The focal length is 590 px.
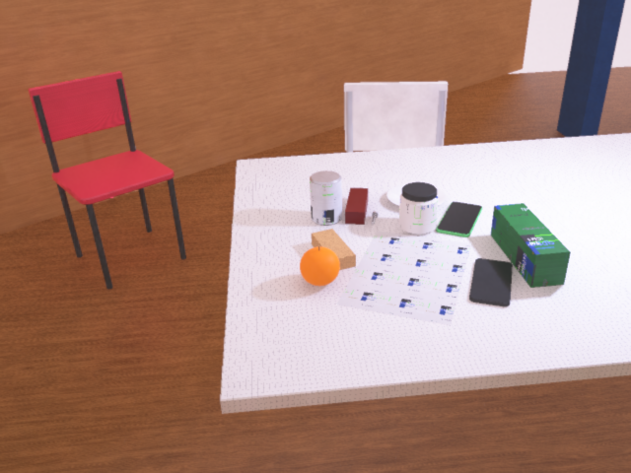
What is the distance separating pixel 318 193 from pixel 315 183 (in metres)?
0.024

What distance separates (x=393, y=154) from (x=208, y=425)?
107.3 centimetres

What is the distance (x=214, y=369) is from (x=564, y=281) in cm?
142.7

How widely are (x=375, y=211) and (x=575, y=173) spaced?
0.592m

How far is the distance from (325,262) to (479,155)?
0.807 m

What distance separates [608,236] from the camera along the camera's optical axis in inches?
50.18

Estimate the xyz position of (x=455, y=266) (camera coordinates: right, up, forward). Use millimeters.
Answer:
(283, -61, 1190)

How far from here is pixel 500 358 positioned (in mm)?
948

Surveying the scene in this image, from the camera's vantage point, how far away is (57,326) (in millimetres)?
2448

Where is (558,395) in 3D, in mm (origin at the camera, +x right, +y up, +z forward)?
(832, -545, 2005)

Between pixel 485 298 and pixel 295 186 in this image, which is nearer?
pixel 485 298

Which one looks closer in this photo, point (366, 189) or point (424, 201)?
point (424, 201)

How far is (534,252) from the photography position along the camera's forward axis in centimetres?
108.5

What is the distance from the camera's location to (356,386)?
2.964 feet

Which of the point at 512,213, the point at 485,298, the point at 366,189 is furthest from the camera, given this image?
the point at 366,189

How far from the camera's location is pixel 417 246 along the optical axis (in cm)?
126.4

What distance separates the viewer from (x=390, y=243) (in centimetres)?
127.9

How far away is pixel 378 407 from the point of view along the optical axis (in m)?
1.989

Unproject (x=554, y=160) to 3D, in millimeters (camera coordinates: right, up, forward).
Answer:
(675, 216, 1653)

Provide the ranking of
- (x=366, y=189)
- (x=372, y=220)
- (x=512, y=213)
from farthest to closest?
(x=366, y=189) > (x=372, y=220) > (x=512, y=213)

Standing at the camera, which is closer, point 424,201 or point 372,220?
point 424,201

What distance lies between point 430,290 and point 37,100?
2.134 m

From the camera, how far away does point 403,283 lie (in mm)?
1144
